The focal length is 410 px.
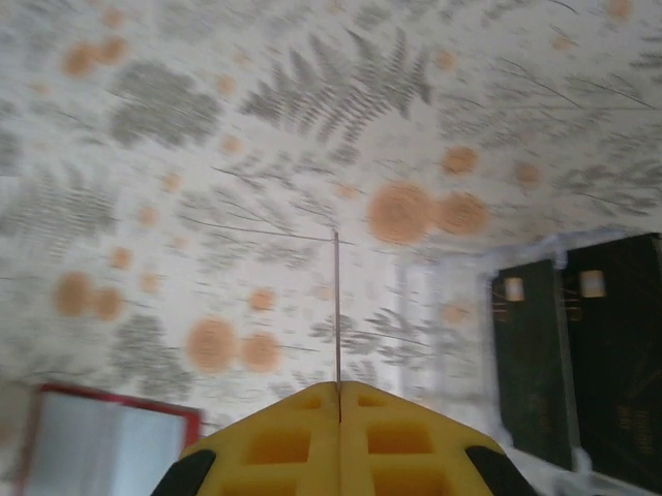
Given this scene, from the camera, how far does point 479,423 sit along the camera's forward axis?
0.816ft

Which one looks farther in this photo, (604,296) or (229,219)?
(229,219)

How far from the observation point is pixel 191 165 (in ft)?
1.125

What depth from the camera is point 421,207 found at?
28.4 cm

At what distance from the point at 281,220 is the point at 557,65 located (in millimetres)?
224

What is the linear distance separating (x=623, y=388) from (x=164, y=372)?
29.4 centimetres

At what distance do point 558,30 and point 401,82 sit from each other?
11.3 cm

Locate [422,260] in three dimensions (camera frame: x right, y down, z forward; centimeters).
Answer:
(6.1, 0.9, 27.7)

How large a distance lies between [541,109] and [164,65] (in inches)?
12.74

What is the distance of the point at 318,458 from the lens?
62 mm

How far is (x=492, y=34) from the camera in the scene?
0.293m

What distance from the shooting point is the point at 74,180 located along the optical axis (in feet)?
1.232

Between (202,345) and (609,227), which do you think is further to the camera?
(202,345)

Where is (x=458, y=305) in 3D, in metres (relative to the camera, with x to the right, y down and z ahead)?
(0.082, 0.038, 0.265)

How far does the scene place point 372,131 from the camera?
0.304 metres

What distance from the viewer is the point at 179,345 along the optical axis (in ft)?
1.031

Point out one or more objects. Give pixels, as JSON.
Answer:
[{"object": "single card", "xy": [336, 300]}]

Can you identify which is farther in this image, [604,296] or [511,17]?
[511,17]
